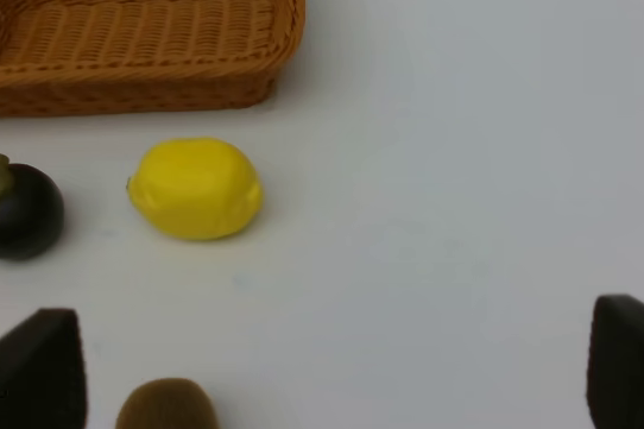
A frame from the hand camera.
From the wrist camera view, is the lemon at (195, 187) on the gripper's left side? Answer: Yes
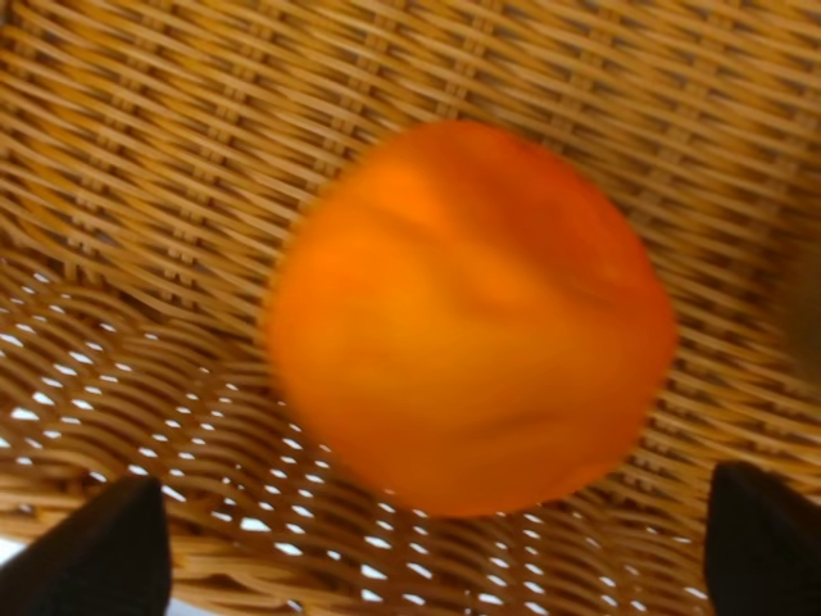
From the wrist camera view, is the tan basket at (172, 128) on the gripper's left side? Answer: Yes
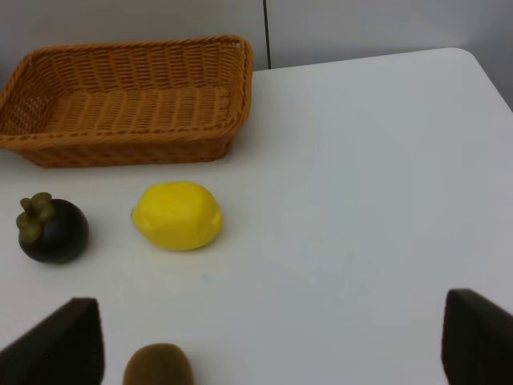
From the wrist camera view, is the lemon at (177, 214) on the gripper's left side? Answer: Yes
